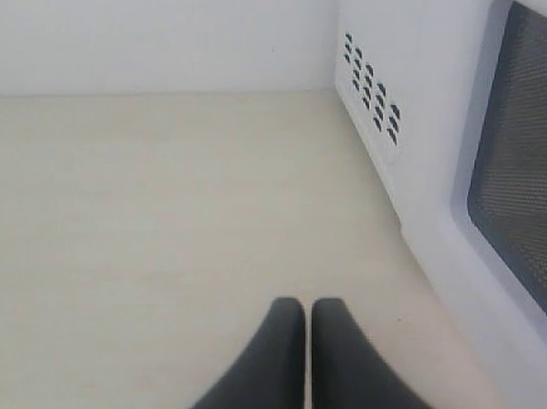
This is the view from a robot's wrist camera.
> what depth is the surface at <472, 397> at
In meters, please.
Roughly 0.328 meters from the viewpoint.
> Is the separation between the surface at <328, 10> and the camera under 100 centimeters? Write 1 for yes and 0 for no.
1
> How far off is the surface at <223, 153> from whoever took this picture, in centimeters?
Roughly 55.9 centimeters.
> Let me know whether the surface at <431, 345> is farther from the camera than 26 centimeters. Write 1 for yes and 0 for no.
1
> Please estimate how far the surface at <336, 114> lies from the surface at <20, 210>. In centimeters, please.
Somewhere around 30.9 centimeters.
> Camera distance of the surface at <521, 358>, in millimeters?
It's about 299 millimeters away.
